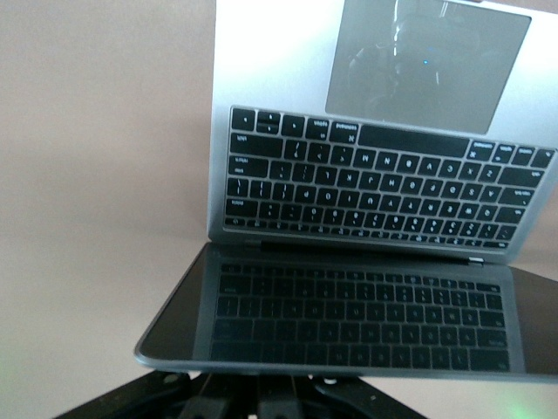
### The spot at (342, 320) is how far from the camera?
about 16.0 cm

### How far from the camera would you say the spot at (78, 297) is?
about 32.3 cm

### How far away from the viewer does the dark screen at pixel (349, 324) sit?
about 15.8 cm

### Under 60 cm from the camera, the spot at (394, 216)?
yes

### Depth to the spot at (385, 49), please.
about 23.9 cm

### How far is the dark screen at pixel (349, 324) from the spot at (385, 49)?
about 19.2 cm

